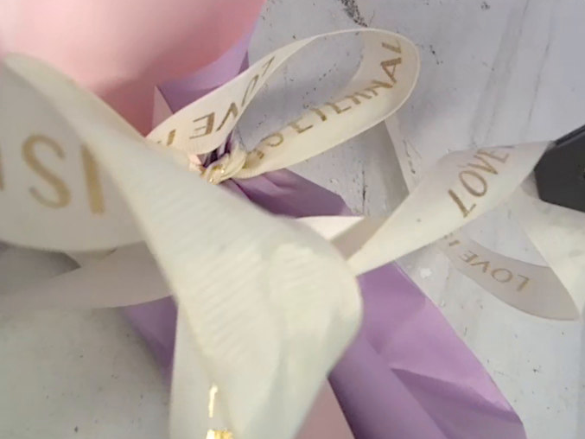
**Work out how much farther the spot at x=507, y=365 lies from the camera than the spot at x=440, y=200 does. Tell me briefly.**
The spot at x=507, y=365 is farther by 6 in.

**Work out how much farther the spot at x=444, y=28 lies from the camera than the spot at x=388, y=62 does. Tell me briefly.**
The spot at x=444, y=28 is farther by 8 in.

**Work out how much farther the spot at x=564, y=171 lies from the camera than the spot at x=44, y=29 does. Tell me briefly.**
The spot at x=564, y=171 is farther by 3 in.

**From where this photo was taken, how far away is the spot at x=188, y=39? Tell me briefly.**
Its depth is about 6 in.

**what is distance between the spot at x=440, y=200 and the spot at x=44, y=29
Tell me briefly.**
I'd say 5 in.

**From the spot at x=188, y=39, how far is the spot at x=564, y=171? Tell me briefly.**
Somewhere around 6 in.

